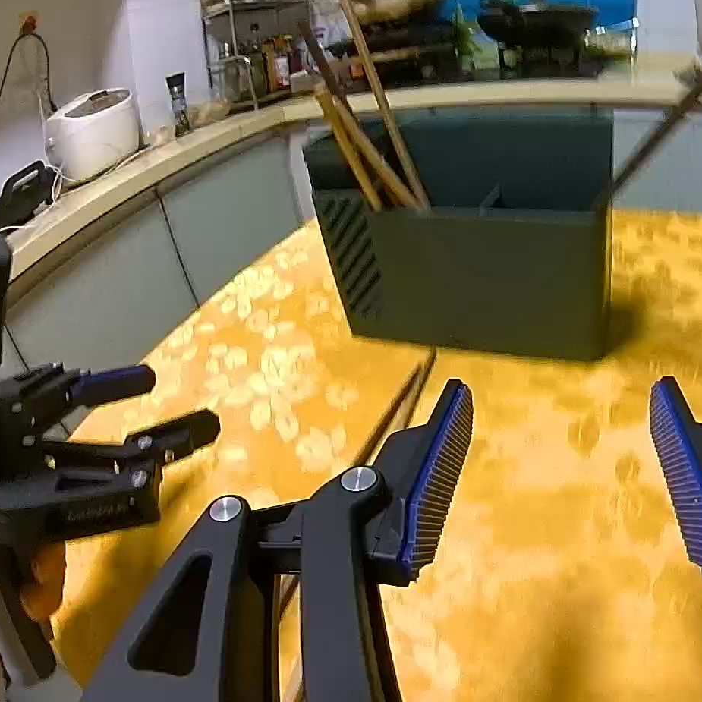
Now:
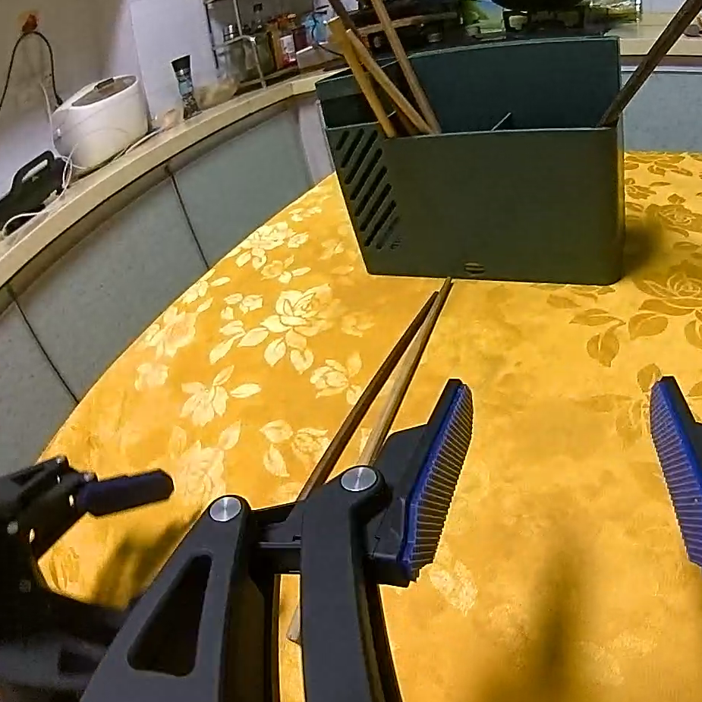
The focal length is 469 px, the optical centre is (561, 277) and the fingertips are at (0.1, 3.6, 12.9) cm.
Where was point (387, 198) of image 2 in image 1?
[372, 269]
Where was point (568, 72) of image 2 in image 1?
[558, 153]
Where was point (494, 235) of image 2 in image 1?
[479, 313]
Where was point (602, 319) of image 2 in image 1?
[584, 405]
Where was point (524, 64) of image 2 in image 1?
[514, 142]
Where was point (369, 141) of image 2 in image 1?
[355, 212]
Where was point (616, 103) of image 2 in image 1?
[606, 189]
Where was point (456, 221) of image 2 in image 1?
[441, 297]
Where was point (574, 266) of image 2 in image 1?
[558, 343]
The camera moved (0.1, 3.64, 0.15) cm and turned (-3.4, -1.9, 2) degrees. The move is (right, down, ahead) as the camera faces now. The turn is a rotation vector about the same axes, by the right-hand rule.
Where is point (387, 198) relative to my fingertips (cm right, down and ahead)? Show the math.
Same point in image 1: (372, 269)
Lens distortion: too large to triangulate
Estimated depth ≈ 31.7 cm
Right of the camera ≈ -12.5 cm
Down from the camera ≈ -5.7 cm
From the fingertips = (right, down, depth) - fingertips = (-12.5, -5.7, 31.7) - (0.1, 3.6, 12.9) = (-12.6, -9.3, 18.8) cm
Would the fingertips close on that exact spot? no
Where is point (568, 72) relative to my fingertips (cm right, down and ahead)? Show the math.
Same point in image 1: (558, 153)
Lens distortion: too large to triangulate
Estimated depth ≈ 28.7 cm
Right of the camera ≈ 0.5 cm
Down from the camera ≈ -13.5 cm
From the fingertips = (right, down, depth) - fingertips = (0.5, -13.5, 28.7) - (0.1, 3.6, 12.9) = (0.4, -17.1, 15.8) cm
Would the fingertips close on that exact spot? no
